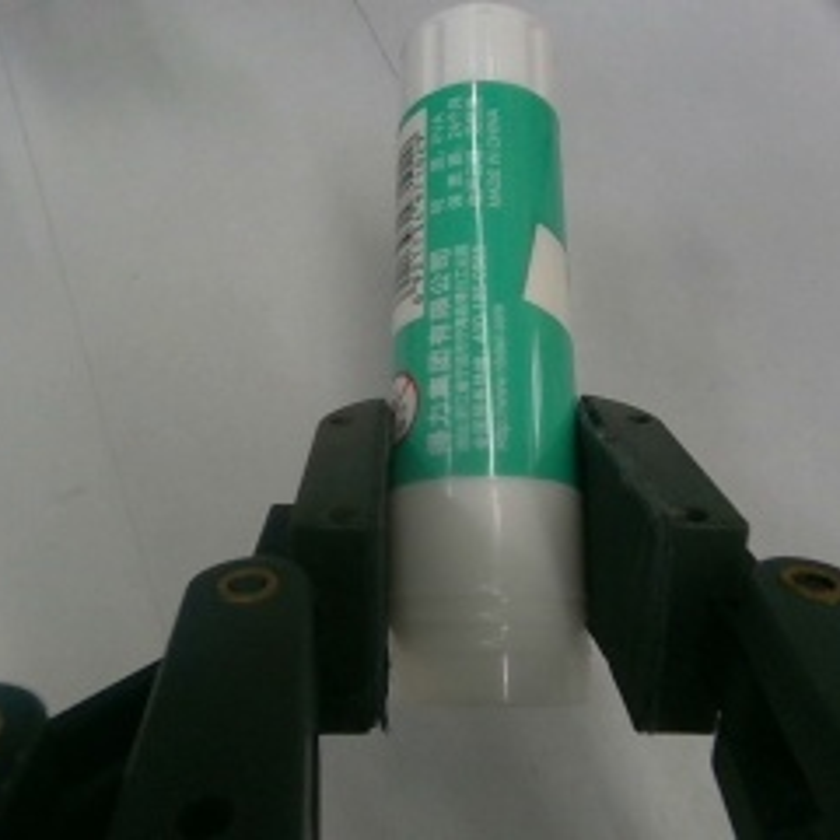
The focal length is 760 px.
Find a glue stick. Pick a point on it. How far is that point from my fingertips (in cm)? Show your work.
Where the fingertips would meet: at (475, 463), depth ≈ 11.2 cm
Glue stick: at (484, 502), depth ≈ 7.6 cm
Ahead = object depth - fingertip depth = 7.6 - 11.2 = -3.6 cm
Right of the fingertips ≈ -0.2 cm
Down from the fingertips ≈ 0.2 cm
Distance = sqrt(ahead^2 + right^2 + down^2) = sqrt((-3.6)^2 + (-0.2)^2 + 0.2^2) = 3.6 cm
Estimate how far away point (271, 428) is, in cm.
15.8
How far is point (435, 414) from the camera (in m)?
0.080
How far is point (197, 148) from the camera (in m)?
0.185
